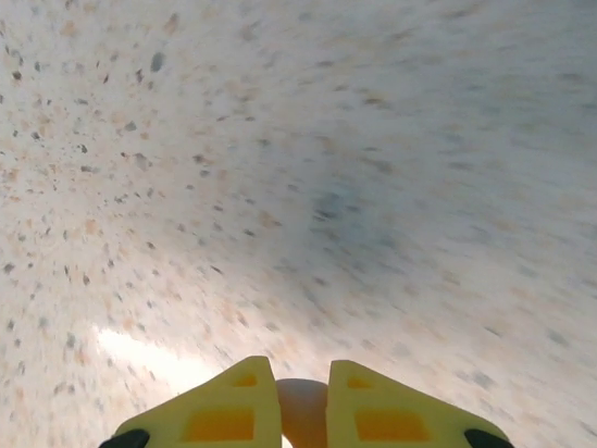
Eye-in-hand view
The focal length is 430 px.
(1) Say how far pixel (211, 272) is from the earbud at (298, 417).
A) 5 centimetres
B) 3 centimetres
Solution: A
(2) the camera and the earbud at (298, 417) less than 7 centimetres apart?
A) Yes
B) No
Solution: B
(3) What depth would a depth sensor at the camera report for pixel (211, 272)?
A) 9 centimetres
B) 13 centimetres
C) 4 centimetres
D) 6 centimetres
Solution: B
